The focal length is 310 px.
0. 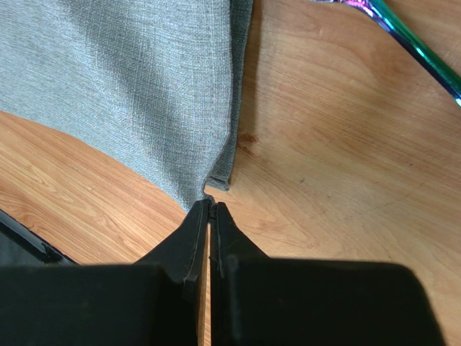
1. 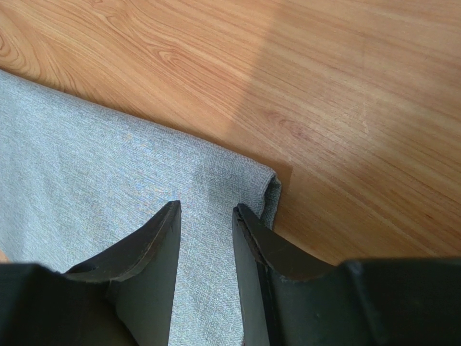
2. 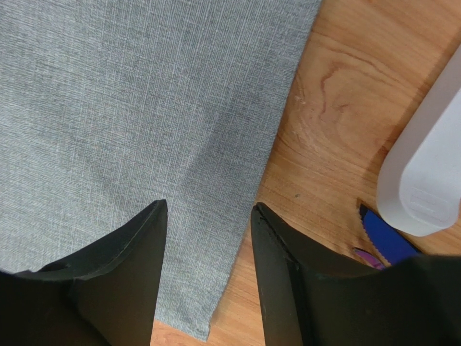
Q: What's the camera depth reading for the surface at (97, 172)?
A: 170 millimetres
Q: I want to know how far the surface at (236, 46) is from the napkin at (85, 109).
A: 84 millimetres
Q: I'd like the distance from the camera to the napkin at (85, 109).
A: 156 millimetres
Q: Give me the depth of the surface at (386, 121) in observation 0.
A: 132 millimetres
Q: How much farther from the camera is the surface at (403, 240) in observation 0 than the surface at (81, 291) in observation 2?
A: 99 millimetres
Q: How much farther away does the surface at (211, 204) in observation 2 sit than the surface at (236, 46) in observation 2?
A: 32 millimetres
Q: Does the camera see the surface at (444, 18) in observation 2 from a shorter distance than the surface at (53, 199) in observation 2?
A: yes
